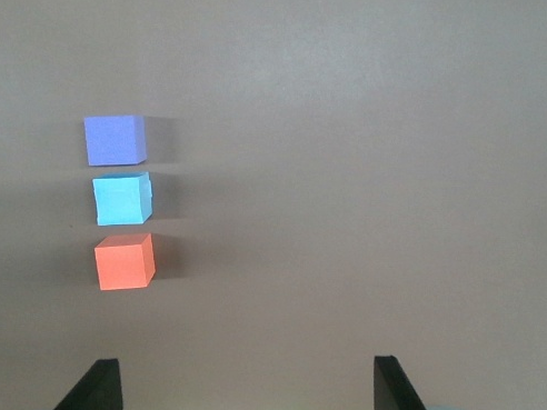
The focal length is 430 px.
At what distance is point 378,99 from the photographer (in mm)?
599

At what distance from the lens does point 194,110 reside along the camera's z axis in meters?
0.59

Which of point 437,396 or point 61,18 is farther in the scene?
point 437,396

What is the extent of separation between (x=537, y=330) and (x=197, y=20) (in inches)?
27.83

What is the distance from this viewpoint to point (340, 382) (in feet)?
2.27

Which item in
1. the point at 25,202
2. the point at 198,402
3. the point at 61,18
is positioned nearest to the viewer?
the point at 61,18

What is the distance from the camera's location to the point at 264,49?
576 mm

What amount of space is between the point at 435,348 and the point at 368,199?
276 millimetres

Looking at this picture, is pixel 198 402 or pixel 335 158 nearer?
pixel 335 158

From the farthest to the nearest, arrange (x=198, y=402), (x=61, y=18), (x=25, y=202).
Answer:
(x=198, y=402) → (x=25, y=202) → (x=61, y=18)

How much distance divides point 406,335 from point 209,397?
0.33 meters

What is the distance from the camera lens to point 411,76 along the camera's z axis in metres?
0.59

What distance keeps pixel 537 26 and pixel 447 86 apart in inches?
5.79

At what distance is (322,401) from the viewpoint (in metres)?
0.70

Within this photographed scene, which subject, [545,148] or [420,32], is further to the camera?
[545,148]

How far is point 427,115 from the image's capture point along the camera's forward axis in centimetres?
60.8

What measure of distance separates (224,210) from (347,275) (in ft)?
0.69

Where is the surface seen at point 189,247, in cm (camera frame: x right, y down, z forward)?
(-12.2, 6.2, 62.8)

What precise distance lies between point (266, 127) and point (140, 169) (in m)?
0.18

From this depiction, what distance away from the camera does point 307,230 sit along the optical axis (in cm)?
63.3

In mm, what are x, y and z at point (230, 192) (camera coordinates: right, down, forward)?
(-61, -17, 614)

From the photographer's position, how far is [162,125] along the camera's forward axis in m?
0.59

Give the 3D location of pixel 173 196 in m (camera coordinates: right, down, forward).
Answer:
(-0.141, -0.013, 0.611)
